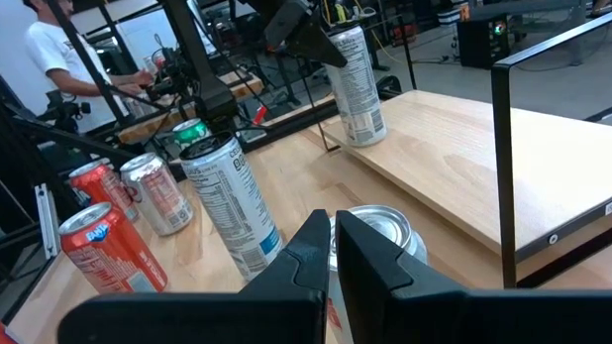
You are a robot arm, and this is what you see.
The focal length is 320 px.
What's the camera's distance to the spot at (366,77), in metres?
0.407 m
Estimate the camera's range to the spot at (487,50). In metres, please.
2.963 m
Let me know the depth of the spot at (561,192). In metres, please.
0.257 m
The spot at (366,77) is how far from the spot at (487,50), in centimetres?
319.6 cm
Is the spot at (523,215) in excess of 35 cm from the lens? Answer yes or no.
No
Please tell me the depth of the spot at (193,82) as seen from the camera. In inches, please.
25.7 in
